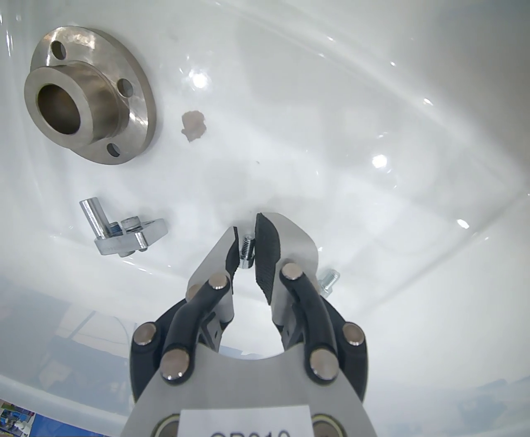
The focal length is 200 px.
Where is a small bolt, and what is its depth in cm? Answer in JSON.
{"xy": [246, 254], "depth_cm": 13.6}
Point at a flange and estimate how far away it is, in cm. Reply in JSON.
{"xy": [88, 94], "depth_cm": 7.7}
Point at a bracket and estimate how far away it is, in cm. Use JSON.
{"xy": [123, 236], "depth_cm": 12.3}
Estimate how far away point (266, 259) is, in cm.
10.9
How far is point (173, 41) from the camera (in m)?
0.080
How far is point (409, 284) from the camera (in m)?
0.156
